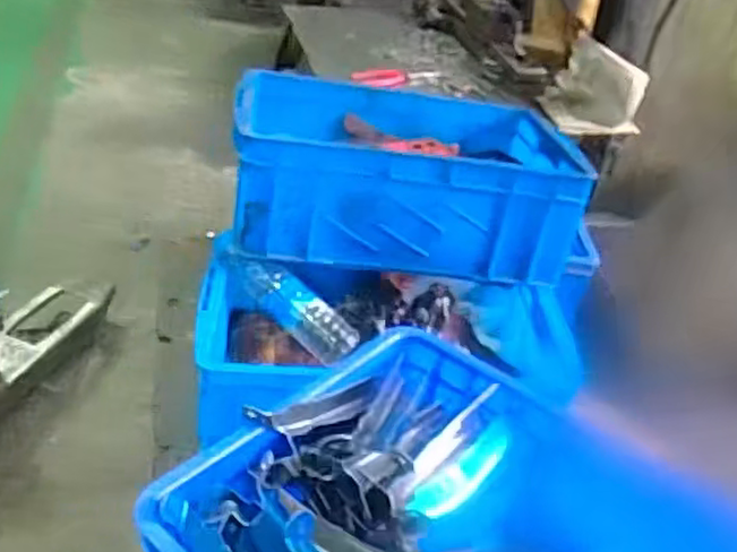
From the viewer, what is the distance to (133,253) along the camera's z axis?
7.492 feet

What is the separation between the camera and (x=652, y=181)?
155.7cm

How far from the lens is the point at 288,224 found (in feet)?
3.17

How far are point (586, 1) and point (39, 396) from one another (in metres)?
1.52

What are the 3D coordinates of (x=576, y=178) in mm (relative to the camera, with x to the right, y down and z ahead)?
(263, -124, 984)

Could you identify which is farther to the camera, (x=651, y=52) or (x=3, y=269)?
(x=3, y=269)

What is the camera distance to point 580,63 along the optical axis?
1475mm

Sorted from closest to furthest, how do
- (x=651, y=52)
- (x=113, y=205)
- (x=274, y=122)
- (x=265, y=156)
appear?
(x=265, y=156) < (x=274, y=122) < (x=651, y=52) < (x=113, y=205)

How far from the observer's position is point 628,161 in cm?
155.9

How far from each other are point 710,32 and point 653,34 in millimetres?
142

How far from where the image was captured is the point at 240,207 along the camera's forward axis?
3.108 feet

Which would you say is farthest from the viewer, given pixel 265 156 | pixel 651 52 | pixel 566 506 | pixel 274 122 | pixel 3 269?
pixel 3 269

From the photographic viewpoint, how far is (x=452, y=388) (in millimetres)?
751

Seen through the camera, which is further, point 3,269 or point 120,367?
point 3,269

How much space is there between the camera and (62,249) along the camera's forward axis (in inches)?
87.92

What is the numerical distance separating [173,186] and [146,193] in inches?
4.10

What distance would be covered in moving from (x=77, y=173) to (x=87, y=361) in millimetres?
864

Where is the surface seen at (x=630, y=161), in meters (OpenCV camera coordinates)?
(0.520, -0.229, 1.556)

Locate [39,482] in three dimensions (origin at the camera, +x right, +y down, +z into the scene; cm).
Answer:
(-65.4, 41.1, 149.0)

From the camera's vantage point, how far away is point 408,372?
75.0cm

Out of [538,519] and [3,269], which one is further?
[3,269]

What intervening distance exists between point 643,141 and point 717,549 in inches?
40.07

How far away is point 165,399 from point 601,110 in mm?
909
